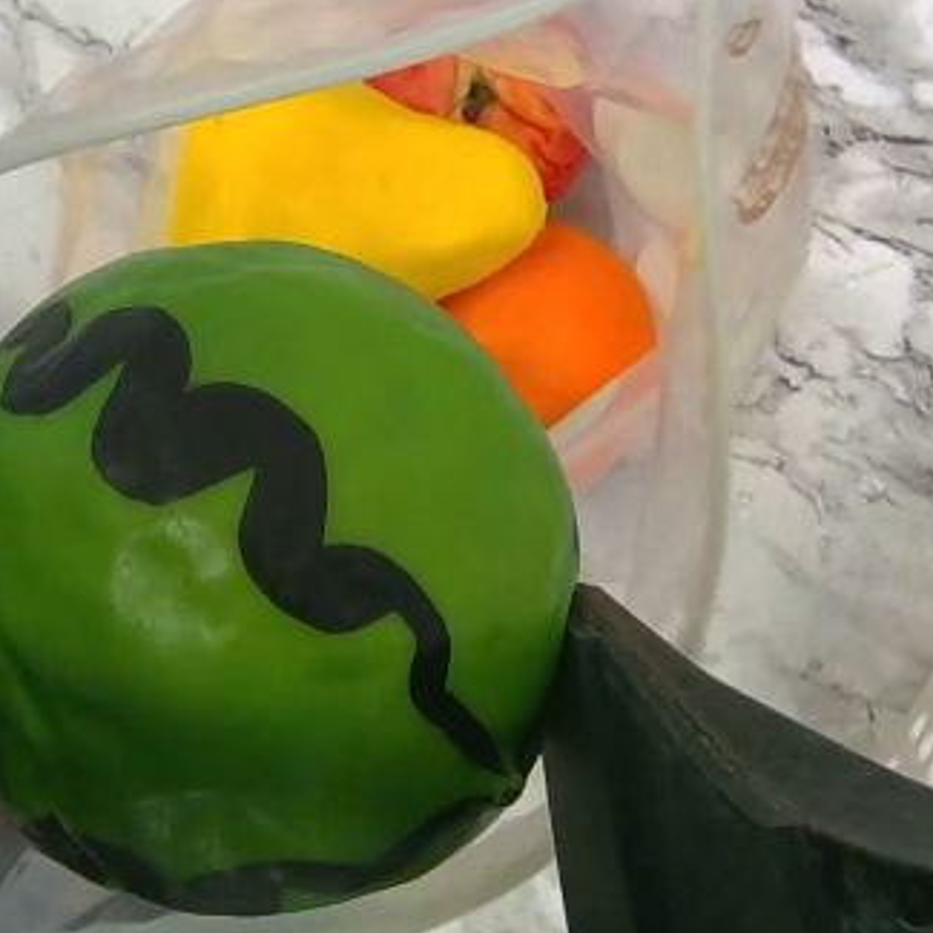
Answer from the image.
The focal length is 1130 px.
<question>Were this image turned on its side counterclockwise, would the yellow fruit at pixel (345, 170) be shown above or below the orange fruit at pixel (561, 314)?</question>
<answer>below</answer>
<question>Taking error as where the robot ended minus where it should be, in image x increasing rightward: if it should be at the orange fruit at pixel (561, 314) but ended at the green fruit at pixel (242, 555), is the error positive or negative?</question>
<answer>negative</answer>
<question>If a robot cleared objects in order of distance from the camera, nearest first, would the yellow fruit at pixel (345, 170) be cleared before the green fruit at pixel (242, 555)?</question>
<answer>no</answer>
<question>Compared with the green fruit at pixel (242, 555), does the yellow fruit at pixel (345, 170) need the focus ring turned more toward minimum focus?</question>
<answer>no</answer>
